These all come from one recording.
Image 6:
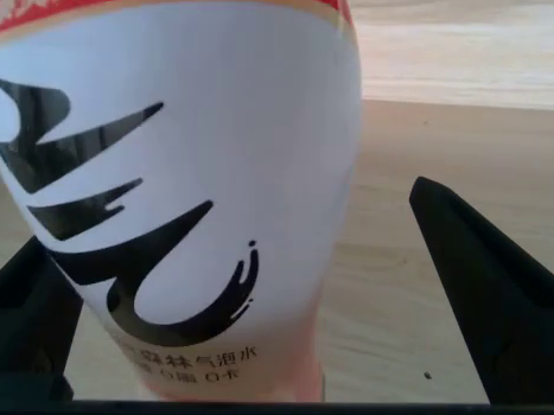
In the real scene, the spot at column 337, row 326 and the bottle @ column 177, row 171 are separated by 0.163 m, point to point.
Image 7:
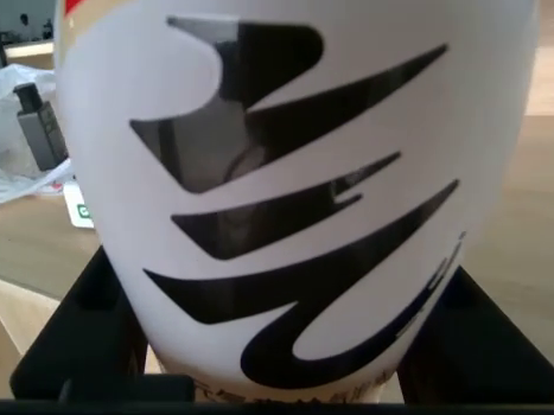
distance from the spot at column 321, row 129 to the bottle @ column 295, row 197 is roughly 0.010 m
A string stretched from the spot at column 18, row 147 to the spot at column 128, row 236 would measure 0.763 m.
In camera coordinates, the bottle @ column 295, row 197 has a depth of 0.053 m.
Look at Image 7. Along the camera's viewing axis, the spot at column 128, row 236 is 0.061 m out.
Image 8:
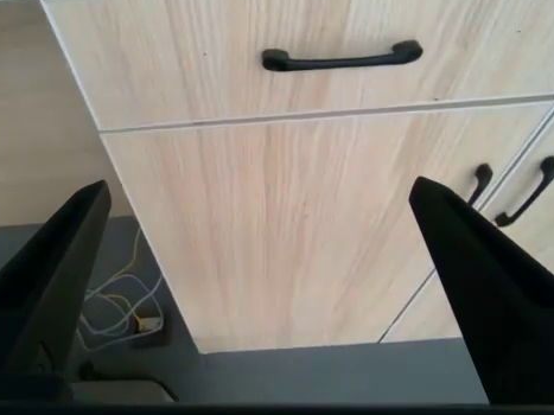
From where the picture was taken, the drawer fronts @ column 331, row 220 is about 0.549 m away.
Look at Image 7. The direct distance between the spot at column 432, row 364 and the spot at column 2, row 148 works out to 0.776 m.
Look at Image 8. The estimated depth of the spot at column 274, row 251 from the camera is 0.605 m.
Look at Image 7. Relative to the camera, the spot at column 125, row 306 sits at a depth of 0.079 m.
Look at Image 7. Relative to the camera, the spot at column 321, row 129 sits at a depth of 0.049 m.
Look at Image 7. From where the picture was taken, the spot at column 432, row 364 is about 0.080 m away.
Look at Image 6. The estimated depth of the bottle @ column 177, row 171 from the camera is 0.051 m.
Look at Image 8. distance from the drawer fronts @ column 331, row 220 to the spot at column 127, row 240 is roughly 0.877 m
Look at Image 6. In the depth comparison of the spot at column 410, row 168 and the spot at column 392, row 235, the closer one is the spot at column 392, row 235.
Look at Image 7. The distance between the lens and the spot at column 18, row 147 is 0.667 m.
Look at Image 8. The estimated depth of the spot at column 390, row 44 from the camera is 0.337 m.
